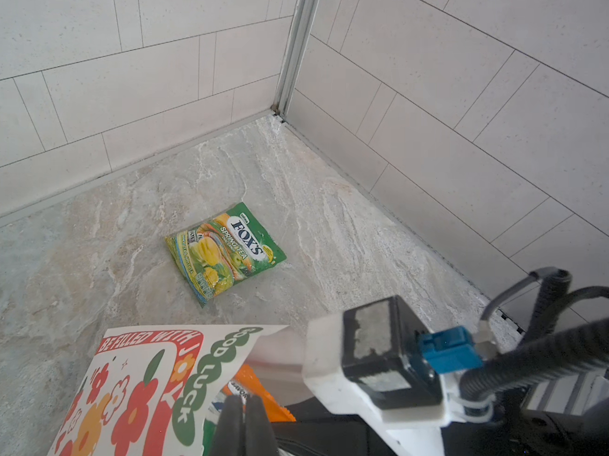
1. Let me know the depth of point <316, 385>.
Relative to the camera, point <316, 385> sits at a depth of 0.126 meters.
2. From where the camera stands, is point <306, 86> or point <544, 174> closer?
From the camera's viewpoint, the closer of point <306, 86> and point <544, 174> is point <544, 174>.
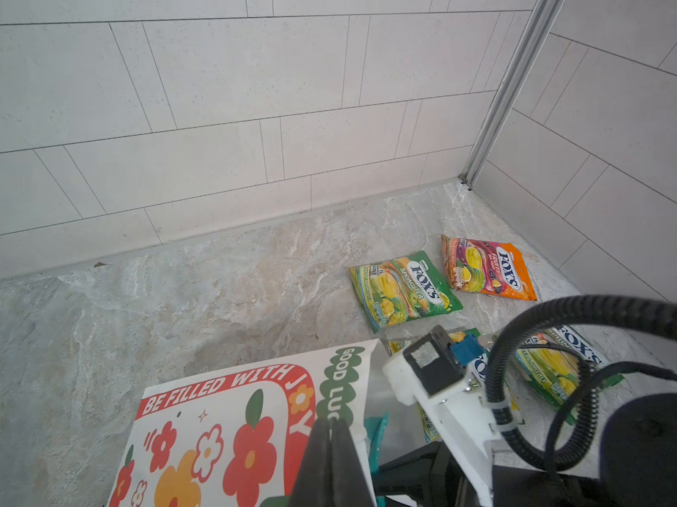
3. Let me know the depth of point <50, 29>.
Relative to the camera, point <50, 29> sits at a depth of 0.341 meters.
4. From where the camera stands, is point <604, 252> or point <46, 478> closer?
From the camera's viewpoint, the closer of point <604, 252> and point <46, 478> is point <46, 478>.
